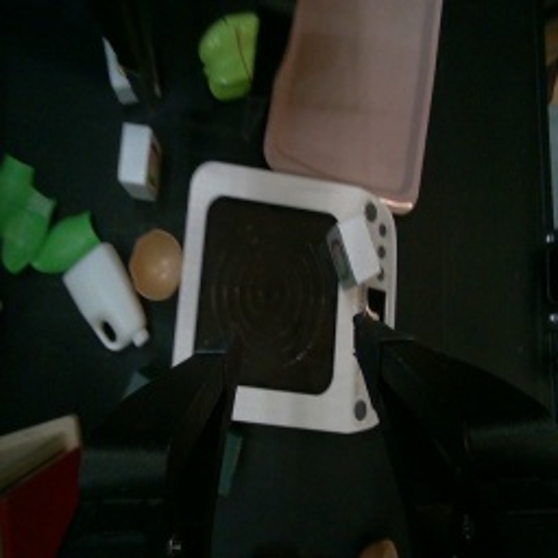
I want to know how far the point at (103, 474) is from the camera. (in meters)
0.070
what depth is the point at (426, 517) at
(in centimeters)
9.8
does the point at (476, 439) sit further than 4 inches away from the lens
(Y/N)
N
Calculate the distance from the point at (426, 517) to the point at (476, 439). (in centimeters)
3.9
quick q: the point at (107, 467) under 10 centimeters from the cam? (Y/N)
Y
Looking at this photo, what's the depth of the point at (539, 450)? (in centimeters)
7.0
